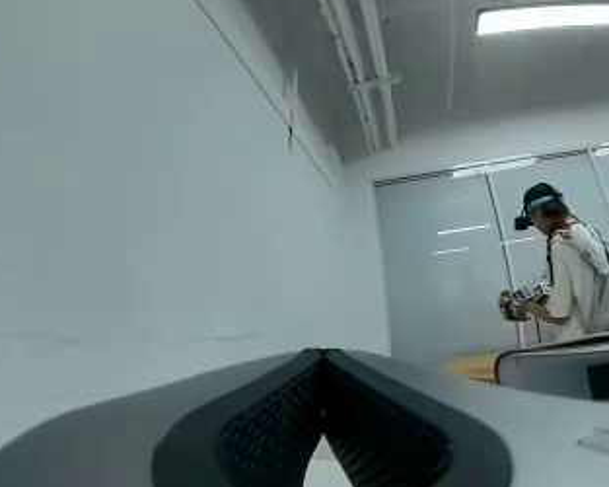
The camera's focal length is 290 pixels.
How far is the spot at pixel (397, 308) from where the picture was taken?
2.36 m
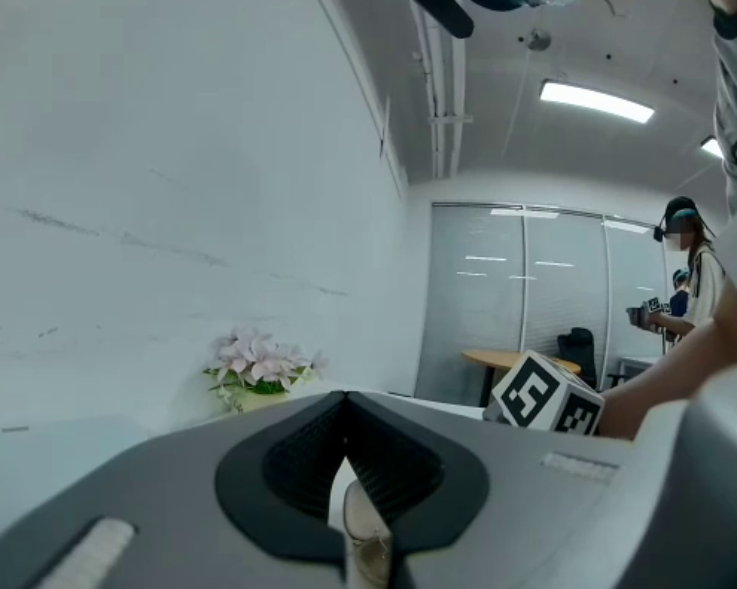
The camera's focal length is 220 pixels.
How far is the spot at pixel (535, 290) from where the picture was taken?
2.16 m
